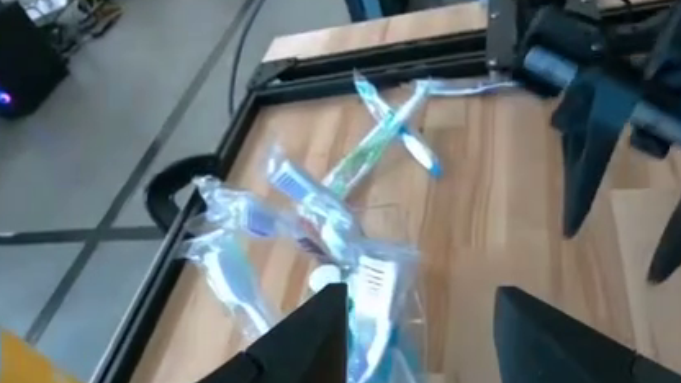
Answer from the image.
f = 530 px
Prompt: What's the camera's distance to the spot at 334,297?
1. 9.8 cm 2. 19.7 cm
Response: 1.

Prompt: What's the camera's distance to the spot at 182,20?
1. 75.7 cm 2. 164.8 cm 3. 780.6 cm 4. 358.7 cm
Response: 4.

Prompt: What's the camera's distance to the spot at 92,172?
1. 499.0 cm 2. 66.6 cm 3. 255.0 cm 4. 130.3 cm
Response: 3.

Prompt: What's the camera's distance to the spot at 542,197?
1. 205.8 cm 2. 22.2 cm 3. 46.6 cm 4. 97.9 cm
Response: 3.

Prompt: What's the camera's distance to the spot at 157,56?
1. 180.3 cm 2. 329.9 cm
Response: 2.

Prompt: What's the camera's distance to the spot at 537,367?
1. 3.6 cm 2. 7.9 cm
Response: 2.

